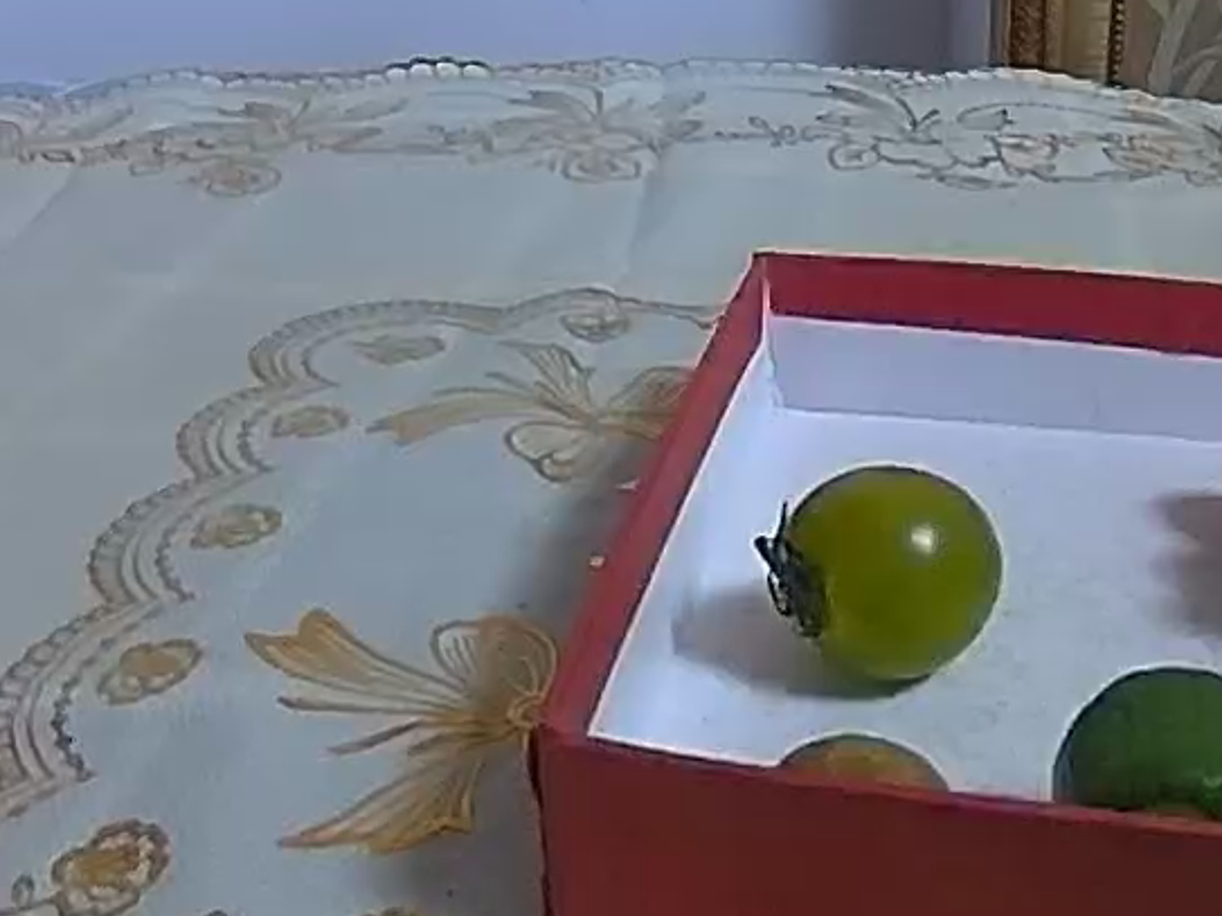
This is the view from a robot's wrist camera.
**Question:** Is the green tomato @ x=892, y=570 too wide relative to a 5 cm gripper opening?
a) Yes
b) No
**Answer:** b) No

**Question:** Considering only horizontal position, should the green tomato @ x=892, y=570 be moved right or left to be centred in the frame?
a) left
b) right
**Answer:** a) left

